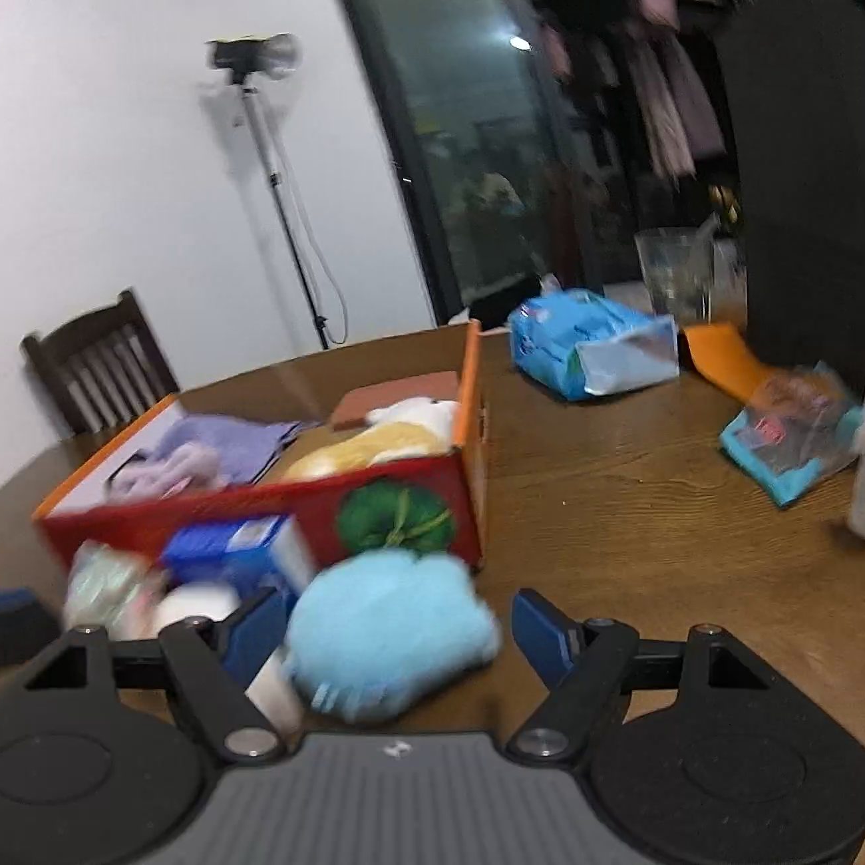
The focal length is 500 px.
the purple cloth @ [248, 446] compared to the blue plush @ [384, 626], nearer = blue plush
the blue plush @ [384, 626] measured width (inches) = 3
